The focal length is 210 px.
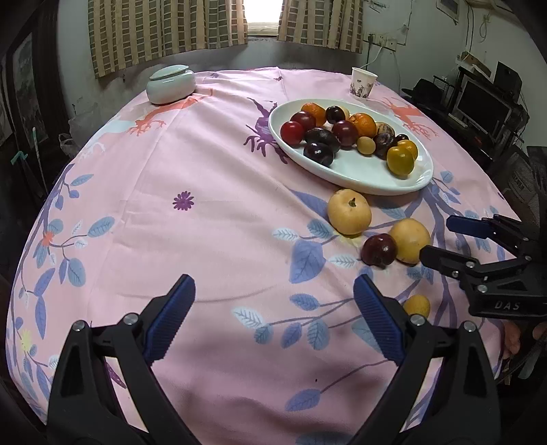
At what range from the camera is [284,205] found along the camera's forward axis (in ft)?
0.697

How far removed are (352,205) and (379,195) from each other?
0.073 meters

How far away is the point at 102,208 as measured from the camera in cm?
19.9

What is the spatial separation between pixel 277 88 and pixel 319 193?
40.0 cm

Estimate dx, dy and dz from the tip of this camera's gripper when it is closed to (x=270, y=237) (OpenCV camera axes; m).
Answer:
(-0.002, -0.017, 0.058)

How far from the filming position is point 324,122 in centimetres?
30.5

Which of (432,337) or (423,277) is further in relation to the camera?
(423,277)

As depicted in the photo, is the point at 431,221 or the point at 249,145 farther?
the point at 249,145

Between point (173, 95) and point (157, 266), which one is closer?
point (157, 266)

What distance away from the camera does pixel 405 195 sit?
0.230 m

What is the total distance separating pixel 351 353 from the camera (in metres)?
0.122

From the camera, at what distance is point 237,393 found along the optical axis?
10.2 cm

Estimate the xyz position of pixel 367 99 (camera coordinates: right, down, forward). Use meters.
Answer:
(0.254, -0.319, 0.465)

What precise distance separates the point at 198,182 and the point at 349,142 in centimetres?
20.9

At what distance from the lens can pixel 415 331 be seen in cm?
5.9

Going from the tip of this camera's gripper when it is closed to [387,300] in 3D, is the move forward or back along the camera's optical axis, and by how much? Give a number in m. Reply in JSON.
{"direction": "back", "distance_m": 0.047}

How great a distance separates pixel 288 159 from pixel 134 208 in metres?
0.195

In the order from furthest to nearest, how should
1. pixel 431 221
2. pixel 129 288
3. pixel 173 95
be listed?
1. pixel 173 95
2. pixel 431 221
3. pixel 129 288

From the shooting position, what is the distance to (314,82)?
1.727 feet

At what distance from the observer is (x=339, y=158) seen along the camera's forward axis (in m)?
0.265

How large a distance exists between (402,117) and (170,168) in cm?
51.1

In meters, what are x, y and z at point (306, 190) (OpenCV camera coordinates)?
(0.036, -0.029, 0.226)

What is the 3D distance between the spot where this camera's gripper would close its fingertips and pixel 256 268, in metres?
0.041

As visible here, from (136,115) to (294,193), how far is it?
17.59 inches

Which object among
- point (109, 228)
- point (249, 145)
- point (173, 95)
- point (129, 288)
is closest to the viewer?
point (129, 288)

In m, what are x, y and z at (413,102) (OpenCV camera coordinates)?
(0.915, -0.750, 0.993)

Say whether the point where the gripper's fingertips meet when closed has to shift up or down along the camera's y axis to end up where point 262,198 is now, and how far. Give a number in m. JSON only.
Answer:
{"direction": "up", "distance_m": 0.054}
